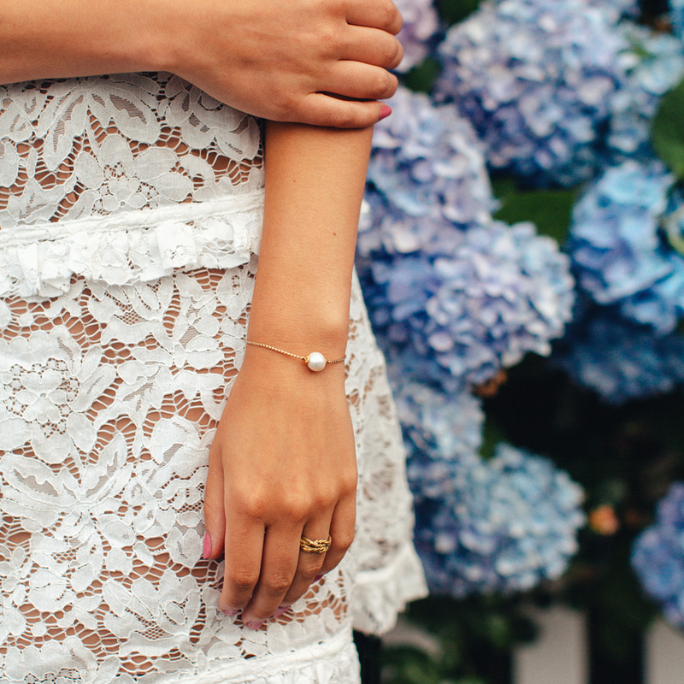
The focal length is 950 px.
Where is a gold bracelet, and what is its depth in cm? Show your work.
Position in the image: (309, 359)
Edge pixels: (244, 340), (340, 362)
Apparent size = sqrt((340 - 244)^2 + (362 - 340)^2) = 98 px
Real size: about 5.4 cm
Depth = focal length * real size / apparent size = 950 * 5.4 / 98 = 52.3 cm
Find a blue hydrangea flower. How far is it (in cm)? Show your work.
Position in the image: (470, 303)
Edge pixels: (374, 325), (571, 280)
Apparent size = sqrt((571 - 374)^2 + (325 - 280)^2) = 202 px
Real size: about 16.6 cm
Depth = focal length * real size / apparent size = 950 * 16.6 / 202 = 78.1 cm
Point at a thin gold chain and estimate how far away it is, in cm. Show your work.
Position in the image: (291, 355)
Edge pixels: (244, 340), (340, 362)
Apparent size = sqrt((340 - 244)^2 + (362 - 340)^2) = 98 px
Real size: about 5.4 cm
Depth = focal length * real size / apparent size = 950 * 5.4 / 98 = 52.3 cm
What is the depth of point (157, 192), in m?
0.538
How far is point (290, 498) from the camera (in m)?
0.515
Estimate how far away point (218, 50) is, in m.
0.508
